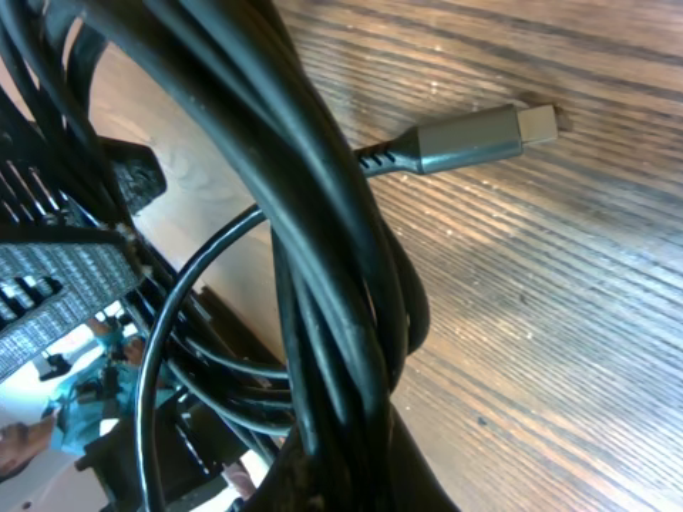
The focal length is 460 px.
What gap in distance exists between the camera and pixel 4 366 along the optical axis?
0.107 meters

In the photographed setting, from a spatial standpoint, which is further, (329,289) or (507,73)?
(507,73)

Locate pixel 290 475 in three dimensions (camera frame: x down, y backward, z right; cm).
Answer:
(3.1, -6.5, -0.7)

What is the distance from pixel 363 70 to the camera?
0.438ft

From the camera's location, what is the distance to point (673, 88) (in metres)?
0.074

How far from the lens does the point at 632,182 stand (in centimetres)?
8.8

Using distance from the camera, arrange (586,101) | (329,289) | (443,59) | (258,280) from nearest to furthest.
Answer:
(329,289), (586,101), (443,59), (258,280)

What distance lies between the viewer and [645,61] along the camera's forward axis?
7.6 cm

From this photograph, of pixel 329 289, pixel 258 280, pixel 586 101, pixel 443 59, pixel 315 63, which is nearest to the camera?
pixel 329 289

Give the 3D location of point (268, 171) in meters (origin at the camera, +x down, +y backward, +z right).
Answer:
(-0.011, -0.061, -0.009)

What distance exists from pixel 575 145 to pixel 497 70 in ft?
0.078

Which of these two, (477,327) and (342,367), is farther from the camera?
(477,327)

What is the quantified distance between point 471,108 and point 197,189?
0.918 ft

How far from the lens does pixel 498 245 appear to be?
0.127 m

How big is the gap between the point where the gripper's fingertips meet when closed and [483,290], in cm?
6.7

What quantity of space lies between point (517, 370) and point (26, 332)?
137 millimetres

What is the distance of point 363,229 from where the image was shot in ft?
0.214

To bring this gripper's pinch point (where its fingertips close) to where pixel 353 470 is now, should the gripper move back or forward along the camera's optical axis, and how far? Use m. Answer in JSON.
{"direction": "back", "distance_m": 0.025}

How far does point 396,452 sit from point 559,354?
82 millimetres

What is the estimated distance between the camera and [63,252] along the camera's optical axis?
0.320 feet

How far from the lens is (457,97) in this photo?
4.39 inches

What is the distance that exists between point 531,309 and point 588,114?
0.199 ft

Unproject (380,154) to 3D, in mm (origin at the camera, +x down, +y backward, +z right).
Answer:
(-28, -127, 11)

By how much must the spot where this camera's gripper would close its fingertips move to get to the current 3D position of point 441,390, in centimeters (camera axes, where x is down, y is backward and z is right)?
(2.5, -10.6, 3.9)

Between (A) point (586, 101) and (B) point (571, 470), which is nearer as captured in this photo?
(A) point (586, 101)

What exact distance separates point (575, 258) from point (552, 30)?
0.052 m

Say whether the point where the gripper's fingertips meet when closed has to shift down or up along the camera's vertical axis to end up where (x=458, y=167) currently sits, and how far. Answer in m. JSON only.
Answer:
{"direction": "up", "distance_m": 0.056}
